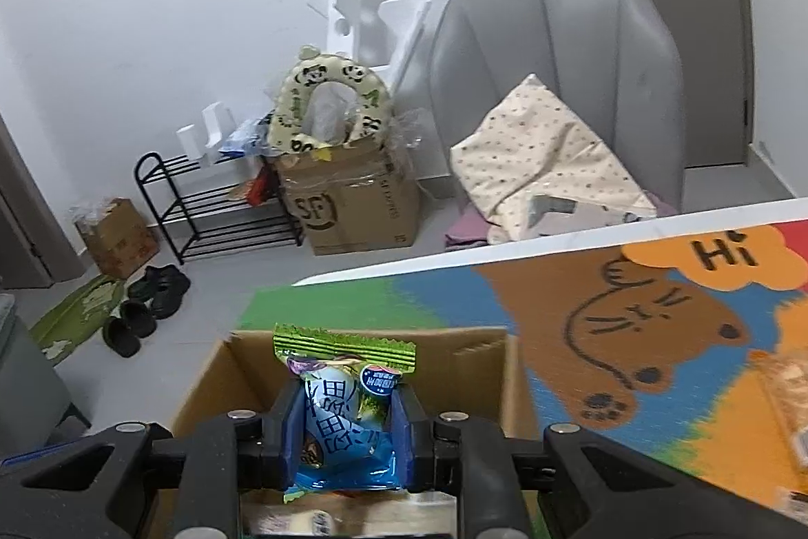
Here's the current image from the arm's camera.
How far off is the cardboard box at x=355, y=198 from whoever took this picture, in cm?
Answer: about 169.1 cm
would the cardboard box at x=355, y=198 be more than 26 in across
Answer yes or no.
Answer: no
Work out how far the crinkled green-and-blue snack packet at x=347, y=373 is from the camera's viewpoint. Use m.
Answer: about 0.138 m
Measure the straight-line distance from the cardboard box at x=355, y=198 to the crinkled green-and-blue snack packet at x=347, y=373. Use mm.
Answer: about 1574 mm
